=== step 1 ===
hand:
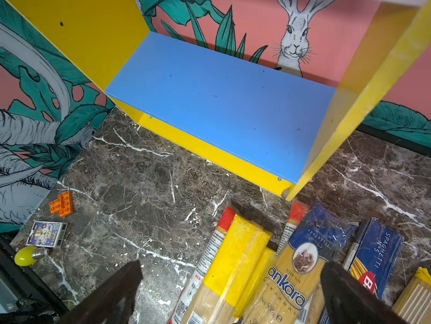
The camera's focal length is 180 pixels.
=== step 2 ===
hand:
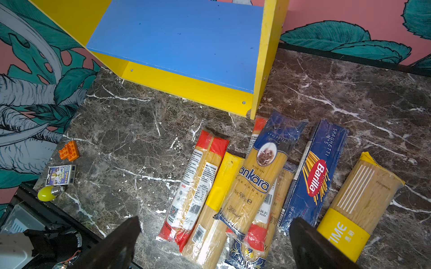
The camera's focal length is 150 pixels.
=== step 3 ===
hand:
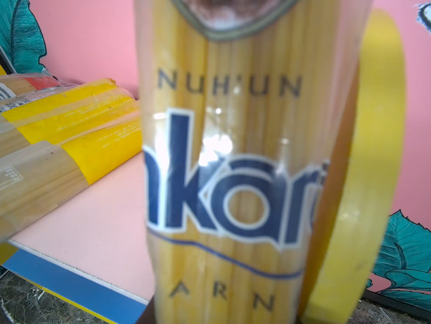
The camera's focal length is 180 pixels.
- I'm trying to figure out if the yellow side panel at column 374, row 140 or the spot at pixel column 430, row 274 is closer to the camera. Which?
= yellow side panel at column 374, row 140
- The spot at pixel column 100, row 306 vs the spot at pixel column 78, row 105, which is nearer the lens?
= spot at pixel column 78, row 105
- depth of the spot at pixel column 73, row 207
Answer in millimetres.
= 160
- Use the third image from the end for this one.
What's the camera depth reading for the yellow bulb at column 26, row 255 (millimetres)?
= 491
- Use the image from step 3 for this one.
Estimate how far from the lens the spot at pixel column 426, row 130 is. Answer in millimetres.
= 264
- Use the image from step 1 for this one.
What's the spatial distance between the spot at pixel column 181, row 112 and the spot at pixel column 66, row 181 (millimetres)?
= 449
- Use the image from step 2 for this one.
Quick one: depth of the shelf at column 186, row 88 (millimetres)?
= 499
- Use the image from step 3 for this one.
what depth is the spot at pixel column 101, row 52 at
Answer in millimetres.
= 359
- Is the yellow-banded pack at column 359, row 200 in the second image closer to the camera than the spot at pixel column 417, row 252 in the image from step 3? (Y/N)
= Y
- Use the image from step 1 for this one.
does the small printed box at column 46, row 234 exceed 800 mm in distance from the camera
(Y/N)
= N
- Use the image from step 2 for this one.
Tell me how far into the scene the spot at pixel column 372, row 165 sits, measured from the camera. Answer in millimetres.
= 342
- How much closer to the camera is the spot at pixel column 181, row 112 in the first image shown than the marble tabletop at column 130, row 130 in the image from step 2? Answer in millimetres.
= 104
